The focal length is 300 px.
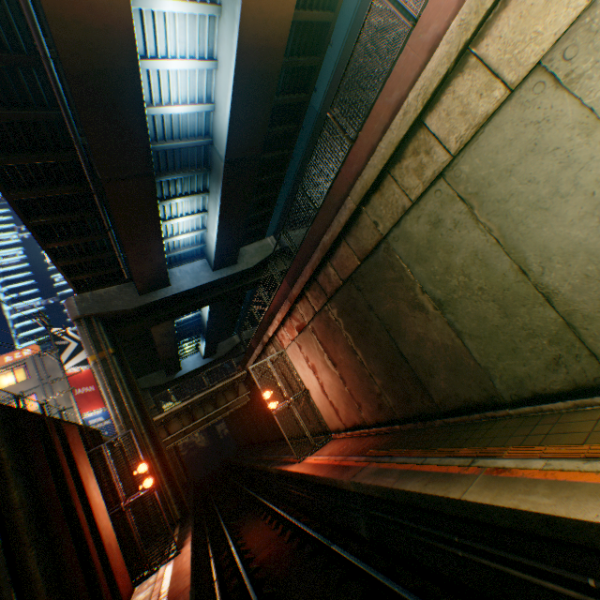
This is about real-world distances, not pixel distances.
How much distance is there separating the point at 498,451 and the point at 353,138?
7.44 meters

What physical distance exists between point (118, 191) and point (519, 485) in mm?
15994

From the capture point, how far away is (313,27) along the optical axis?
13.2 meters

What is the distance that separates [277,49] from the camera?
11453 mm

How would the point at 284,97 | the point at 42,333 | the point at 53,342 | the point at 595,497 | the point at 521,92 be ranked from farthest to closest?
the point at 42,333, the point at 53,342, the point at 284,97, the point at 521,92, the point at 595,497

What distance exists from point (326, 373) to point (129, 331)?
16163mm

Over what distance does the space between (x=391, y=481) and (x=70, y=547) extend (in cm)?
779

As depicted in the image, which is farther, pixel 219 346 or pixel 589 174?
pixel 219 346

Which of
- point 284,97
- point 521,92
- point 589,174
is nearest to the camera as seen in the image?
point 589,174

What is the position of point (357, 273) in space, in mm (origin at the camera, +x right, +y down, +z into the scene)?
(1718, -796, 8938)

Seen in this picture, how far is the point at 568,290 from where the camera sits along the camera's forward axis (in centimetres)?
488

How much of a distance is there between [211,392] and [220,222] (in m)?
12.4

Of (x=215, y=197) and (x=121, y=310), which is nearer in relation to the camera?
(x=215, y=197)

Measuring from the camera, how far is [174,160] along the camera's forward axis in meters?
15.1

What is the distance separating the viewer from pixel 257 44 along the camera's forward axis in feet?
35.8

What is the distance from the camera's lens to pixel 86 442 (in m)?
12.0

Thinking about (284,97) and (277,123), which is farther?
(277,123)

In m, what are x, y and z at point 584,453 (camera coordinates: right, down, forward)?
(3.96, 2.13, 4.18)

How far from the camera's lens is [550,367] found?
5531 millimetres

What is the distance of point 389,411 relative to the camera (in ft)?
33.4

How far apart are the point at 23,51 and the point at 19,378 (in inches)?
1138

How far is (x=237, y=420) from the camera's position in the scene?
3725cm

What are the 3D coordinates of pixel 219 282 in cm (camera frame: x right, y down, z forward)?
(-645, -140, 2414)
